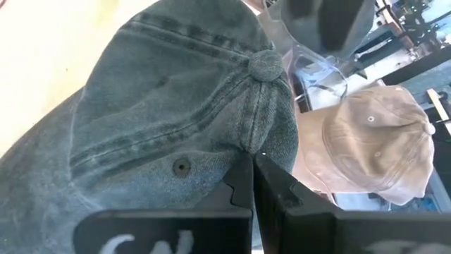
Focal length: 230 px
Q: If the top button located at column 265, row 61 were picked up and set down right beside the tan hat, would it have moved mostly toward the camera or away from the camera?
A: Away from the camera.
Q: Does the right half of the photo contain more or less of the tan hat than the left half?
A: More.
Q: From which side should air be blown at the tan hat to move it away from the photo's middle, right or left?
A: Left.
Q: If the photo were a map with north at the top, would the tan hat be south of the top button located at column 265, row 61?
A: Yes.
Q: Which wording, closer to or farther from, turns 'the tan hat is ___ the lens than the cap located at column 180, row 106' into an incorrect statement?
A: Closer to.
Q: Would denying that the cap located at column 180, row 106 is to the right of the top button located at column 265, row 61 be a mistake?
A: No.
